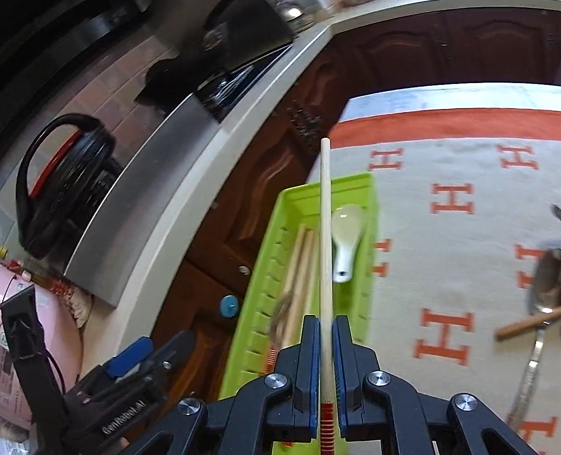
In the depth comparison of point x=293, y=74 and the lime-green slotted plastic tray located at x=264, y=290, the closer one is the lime-green slotted plastic tray located at x=264, y=290.
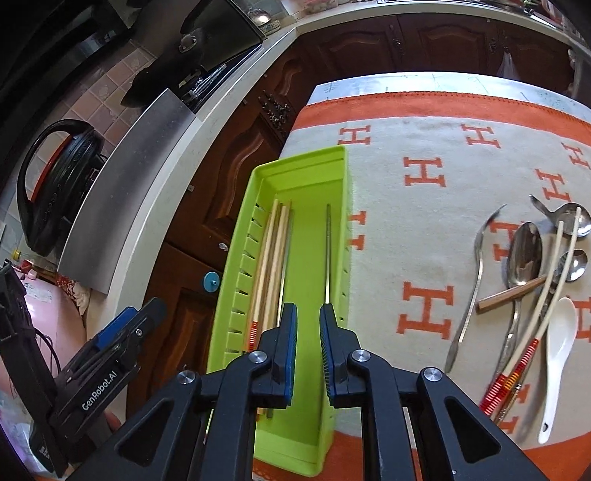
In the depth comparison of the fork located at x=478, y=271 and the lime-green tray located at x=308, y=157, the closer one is the fork.
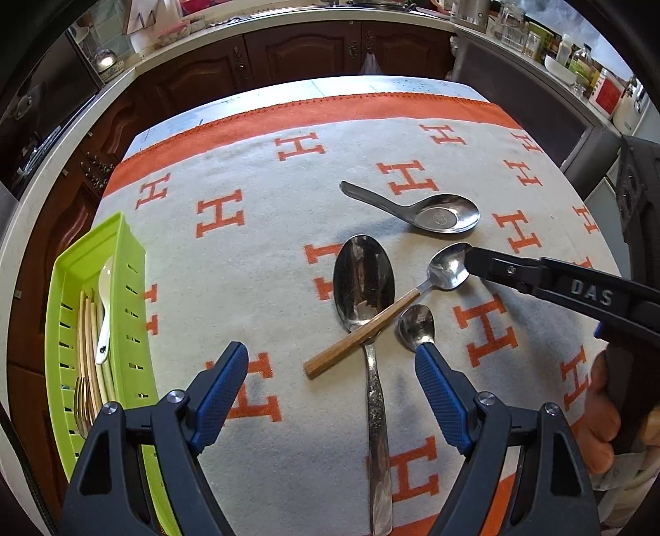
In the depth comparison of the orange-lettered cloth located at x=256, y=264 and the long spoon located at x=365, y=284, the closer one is the long spoon.
